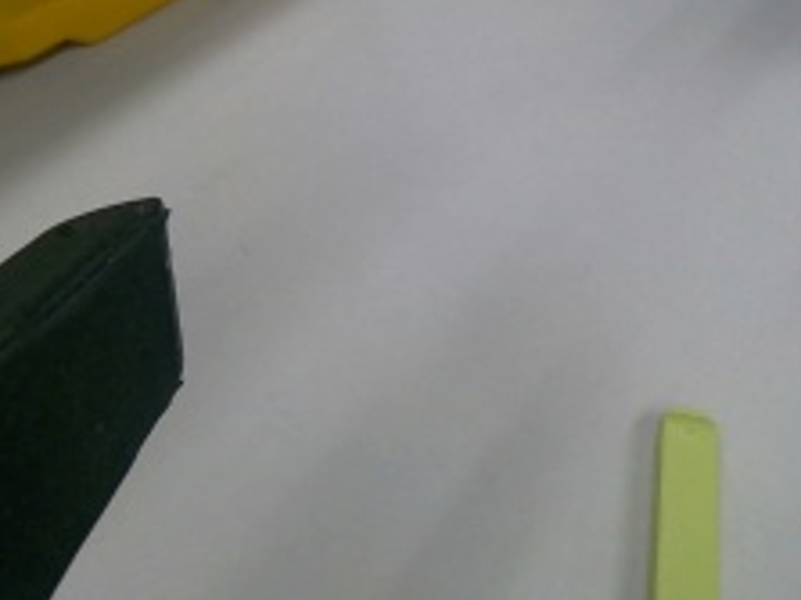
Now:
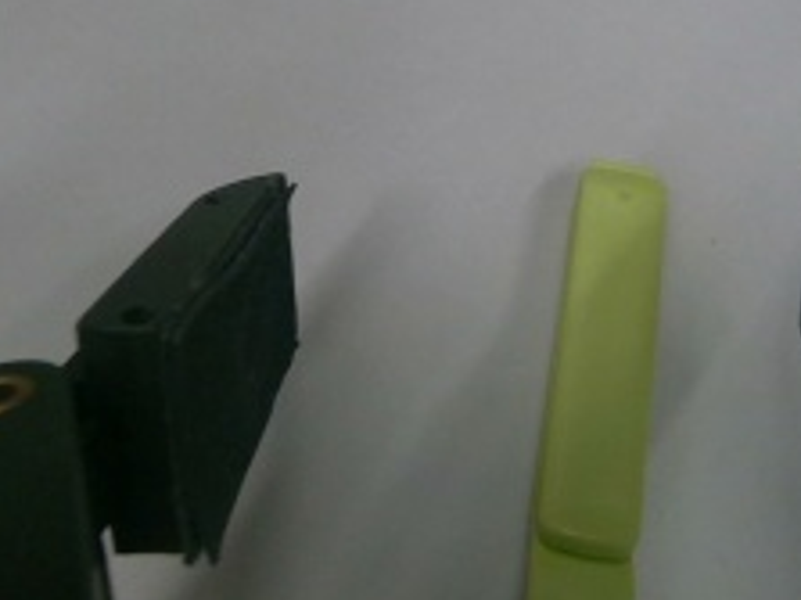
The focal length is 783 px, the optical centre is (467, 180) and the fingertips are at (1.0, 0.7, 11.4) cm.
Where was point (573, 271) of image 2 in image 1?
[661, 481]
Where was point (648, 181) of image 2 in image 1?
[708, 421]
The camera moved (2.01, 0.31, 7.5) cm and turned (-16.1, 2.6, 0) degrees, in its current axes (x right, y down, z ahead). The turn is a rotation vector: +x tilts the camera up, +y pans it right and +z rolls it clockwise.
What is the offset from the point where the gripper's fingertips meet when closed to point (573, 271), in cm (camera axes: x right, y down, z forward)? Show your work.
Same point in image 1: (661, 481)
Lens distortion: small
Without the rotation = (661, 481) rotated by (16.1, -2.6, 0) degrees = (613, 246)
Disparity in x = 613 - 573 = 40 px
Pixels from centre = 613 - 467 = 146 px
Depth = (focal length * move right - pixels from centre * move ahead) / disparity = (783 * 2.01 - 146 * 7.5) / 40 = (1573.83 - 1095) / 40 = 478.83 / 40 = 12.0 cm
Right of the camera = (x - centre x) * depth / focal length = (573 - 467) * 12.0 / 783 = 1.6 cm
Down from the camera = (y - centre y) * depth / focal length = (271 - 180) * 12.0 / 783 = 1.4 cm
From the fingertips = (right, down, depth) - fingertips = (1.6, 1.4, 12.0) - (1.0, 0.7, 11.4) = (0.6, 0.7, 0.6) cm
Between the fingers? yes
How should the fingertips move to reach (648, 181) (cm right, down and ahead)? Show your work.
Same point in image 1: (708, 421)
Lens distortion: small, but there's too little parallax to triangulate reliably
Depth ≈ 12.0 cm
Right of the camera = (x - centre x) * depth / focal length = (648 - 467) * 12.0 / 783 = 2.8 cm
Down from the camera = (y - centre y) * depth / focal length = (181 - 180) * 12.0 / 783 = 0.0 cm
From the fingertips = (right, down, depth) - fingertips = (2.8, 0.0, 12.0) - (1.0, 0.7, 11.4) = (1.8, -0.7, 0.6) cm
Between the fingers? maybe
